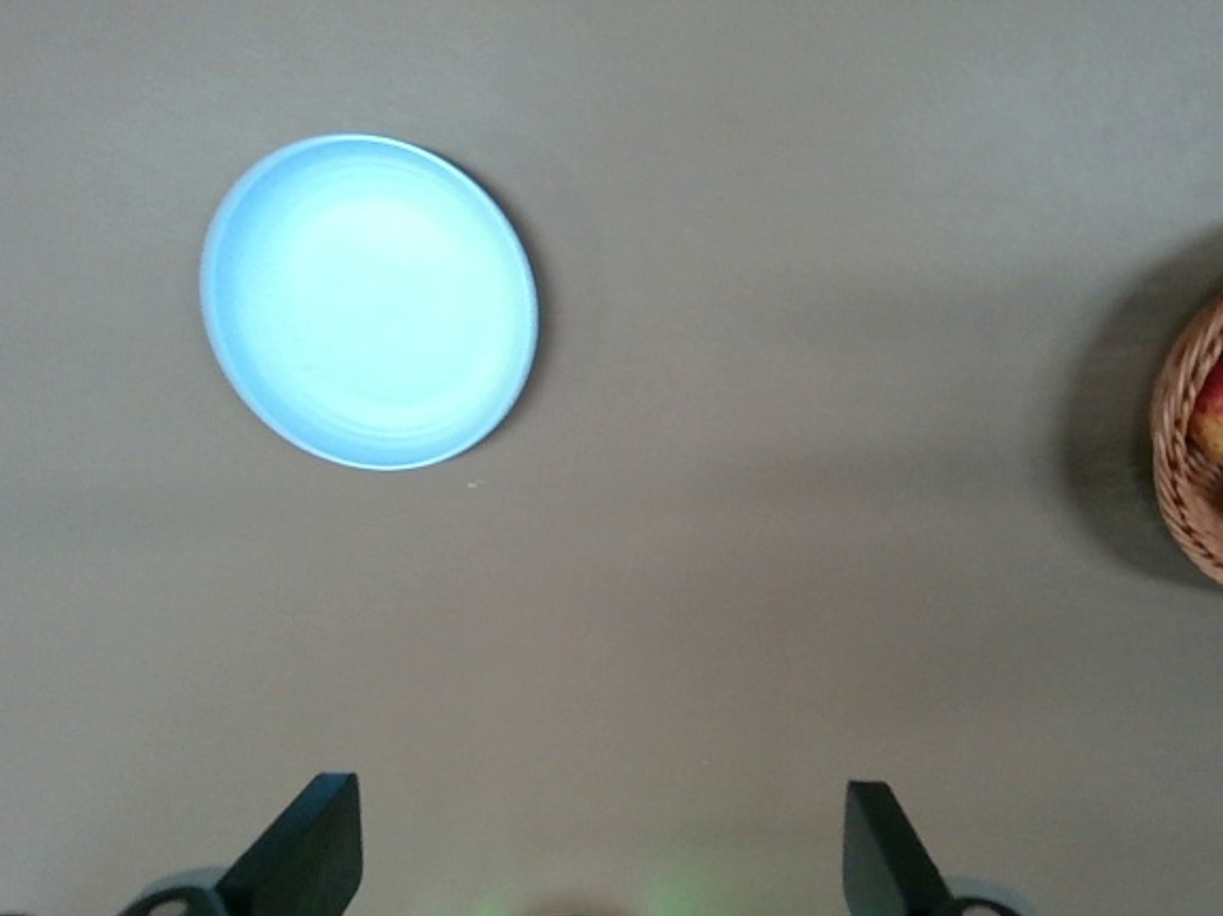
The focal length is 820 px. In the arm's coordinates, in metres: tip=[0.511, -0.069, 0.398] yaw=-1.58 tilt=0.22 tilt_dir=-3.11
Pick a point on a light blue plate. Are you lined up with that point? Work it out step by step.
Light blue plate: pixel (367, 285)
Spot straight below the gripper: (633, 430)
Gap right in the picture ≈ -0.164 m
Gap up in the picture ≈ 0.096 m
Picture right, in the arm's axes = (cos(yaw), sin(yaw)) = (cos(-1.58), sin(-1.58)) = (-0.009, -1.000)
Picture up, in the arm's axes = (-sin(yaw), cos(yaw)) = (1.000, -0.009)
Move = gap right * picture right + gap up * picture up = -0.164 * (-0.009, -1.000) + 0.096 * (1.000, -0.009) = (0.097, 0.163) m
Target = tip + move = (0.511, -0.069) + (0.097, 0.163) = (0.608, 0.094) m
Length of the move = sqrt(0.097^2 + 0.163^2) = 0.190 m
Lined up (within 0.02 m)? 0.190 >= 0.02, so no
